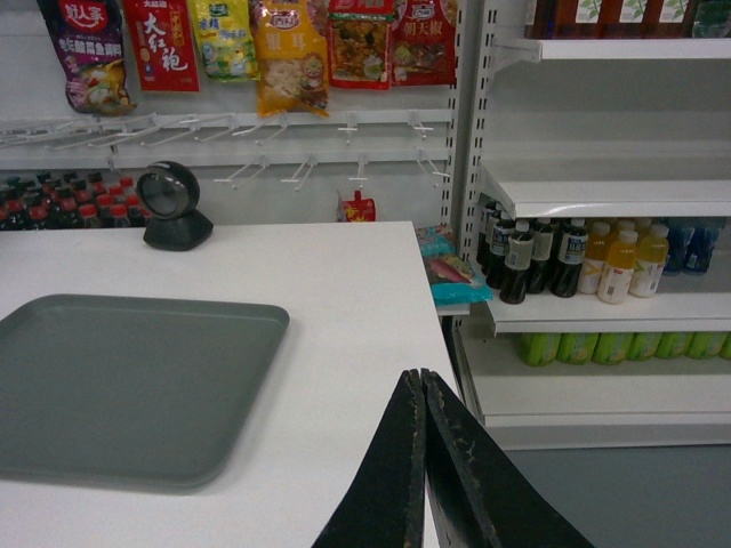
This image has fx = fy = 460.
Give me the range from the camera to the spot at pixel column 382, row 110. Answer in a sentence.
The estimated depth of the spot at pixel column 382, row 110 from the camera is 113.5 centimeters.
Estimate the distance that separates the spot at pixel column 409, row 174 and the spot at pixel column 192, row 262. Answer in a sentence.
A string stretched from the spot at pixel column 409, row 174 to the spot at pixel column 192, row 262 would measure 69.9 centimeters.
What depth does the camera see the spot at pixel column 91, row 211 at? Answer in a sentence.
Along the camera's viewing axis, the spot at pixel column 91, row 211 is 97.5 centimeters out.
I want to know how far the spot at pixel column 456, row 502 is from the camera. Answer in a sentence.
From where the picture was taken, the spot at pixel column 456, row 502 is about 7.6 centimeters away.
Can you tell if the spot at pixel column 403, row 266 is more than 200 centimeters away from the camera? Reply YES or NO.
NO.
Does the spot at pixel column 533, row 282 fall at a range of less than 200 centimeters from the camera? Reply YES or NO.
YES.
